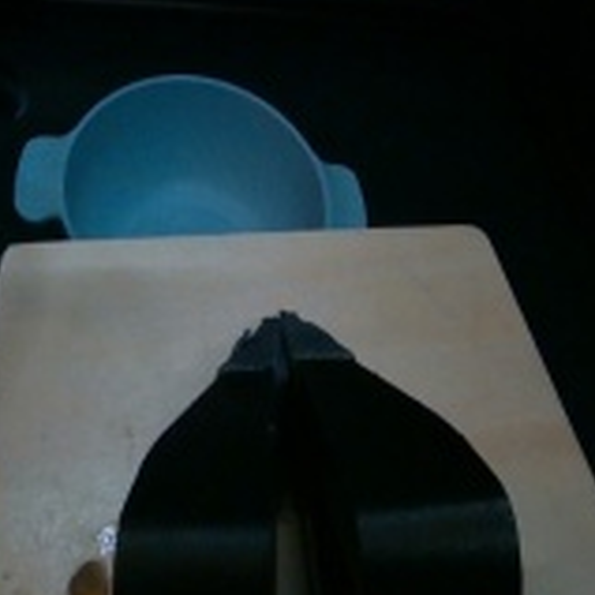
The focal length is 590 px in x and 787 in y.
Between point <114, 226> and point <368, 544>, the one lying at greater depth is point <114, 226>.
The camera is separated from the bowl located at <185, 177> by 0.337 m.
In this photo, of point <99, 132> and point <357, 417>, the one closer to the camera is point <357, 417>.
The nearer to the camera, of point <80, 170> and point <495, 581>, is point <495, 581>.
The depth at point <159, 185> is 0.330 m.
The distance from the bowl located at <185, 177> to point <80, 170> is 0.071 m.
